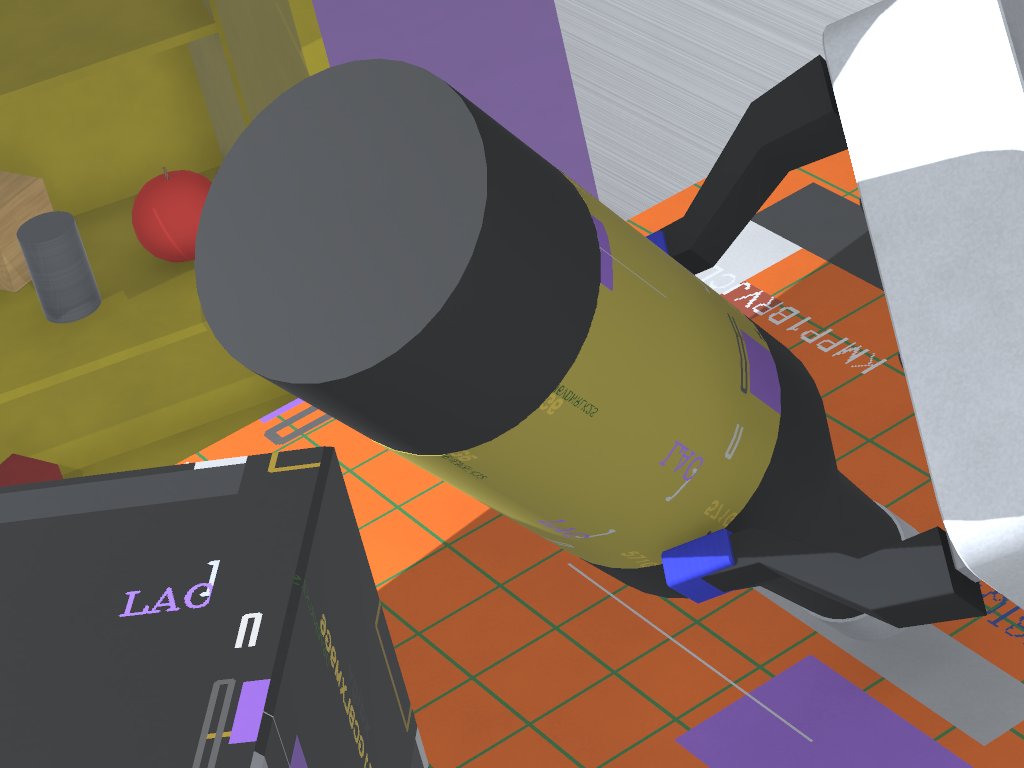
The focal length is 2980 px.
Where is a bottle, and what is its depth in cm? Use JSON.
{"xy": [514, 334], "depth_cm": 51.1}
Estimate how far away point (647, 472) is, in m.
0.56
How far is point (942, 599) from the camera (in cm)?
55.3
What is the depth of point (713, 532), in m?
0.58
